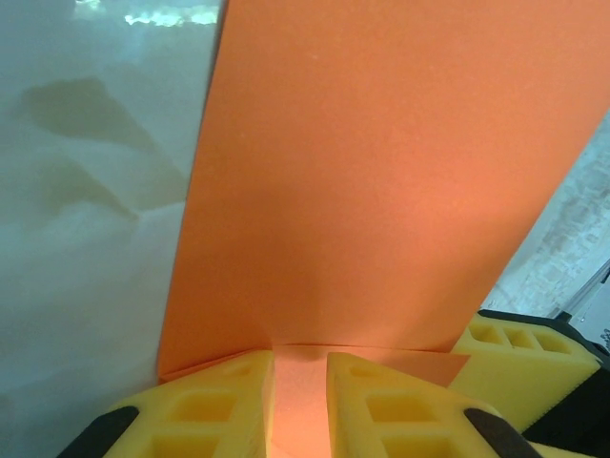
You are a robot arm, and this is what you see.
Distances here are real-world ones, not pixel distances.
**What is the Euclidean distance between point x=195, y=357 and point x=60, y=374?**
Measured point to point, point x=195, y=357 and point x=60, y=374 are 2.4 centimetres apart.

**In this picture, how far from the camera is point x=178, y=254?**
In this image, the depth of point x=178, y=254 is roughly 6.4 centimetres.

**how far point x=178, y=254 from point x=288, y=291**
Measured point to point, point x=178, y=254 and point x=288, y=291 are 2.4 centimetres apart.

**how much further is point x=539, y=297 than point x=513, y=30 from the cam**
Behind point x=513, y=30, at a greater camera distance, sits point x=539, y=297, by 24.0 centimetres.

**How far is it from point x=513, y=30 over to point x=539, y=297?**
In the real scene, point x=513, y=30 and point x=539, y=297 are separated by 30.1 centimetres, point to point.

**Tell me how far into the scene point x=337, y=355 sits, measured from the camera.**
The distance from the camera to point x=337, y=355 is 8.6 centimetres.

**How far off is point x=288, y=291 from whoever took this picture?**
The scene depth at point x=288, y=291 is 7.7 centimetres.

